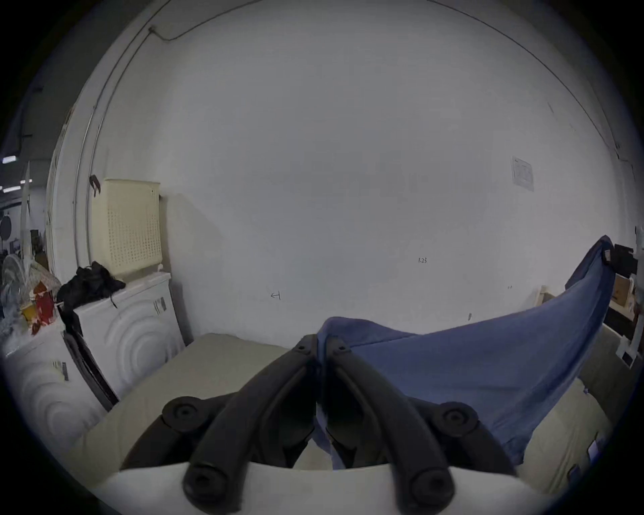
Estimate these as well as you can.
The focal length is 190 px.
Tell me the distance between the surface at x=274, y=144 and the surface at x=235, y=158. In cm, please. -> 20.0 cm
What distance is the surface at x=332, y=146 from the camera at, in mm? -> 691 mm
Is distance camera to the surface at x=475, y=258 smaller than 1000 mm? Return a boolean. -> True
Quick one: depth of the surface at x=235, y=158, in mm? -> 748 mm
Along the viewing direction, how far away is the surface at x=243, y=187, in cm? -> 77.0 cm
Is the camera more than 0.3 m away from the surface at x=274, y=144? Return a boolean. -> True
